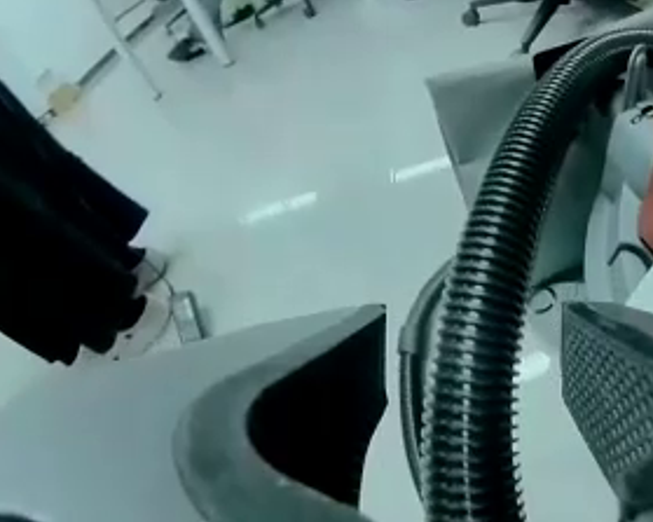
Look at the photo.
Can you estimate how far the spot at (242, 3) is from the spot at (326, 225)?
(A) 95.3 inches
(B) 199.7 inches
(A)
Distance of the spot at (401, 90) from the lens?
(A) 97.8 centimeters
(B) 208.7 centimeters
(A)
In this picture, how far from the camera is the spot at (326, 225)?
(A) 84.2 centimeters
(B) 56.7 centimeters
(A)
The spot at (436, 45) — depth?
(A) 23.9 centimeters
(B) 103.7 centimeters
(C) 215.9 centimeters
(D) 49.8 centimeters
(B)
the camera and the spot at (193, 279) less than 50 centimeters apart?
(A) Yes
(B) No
(B)
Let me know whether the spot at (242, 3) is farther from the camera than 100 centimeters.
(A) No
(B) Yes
(B)
